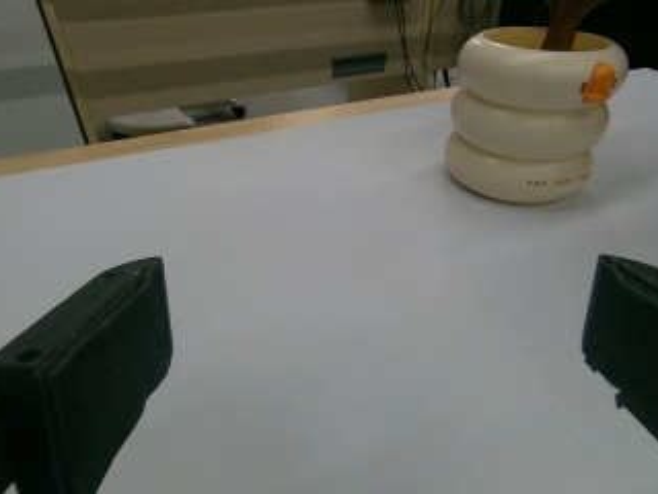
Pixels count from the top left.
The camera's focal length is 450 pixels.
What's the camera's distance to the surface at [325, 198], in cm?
31.8
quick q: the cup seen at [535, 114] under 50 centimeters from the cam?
Yes
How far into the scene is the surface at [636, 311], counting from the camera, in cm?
7.7
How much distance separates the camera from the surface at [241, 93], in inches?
56.8
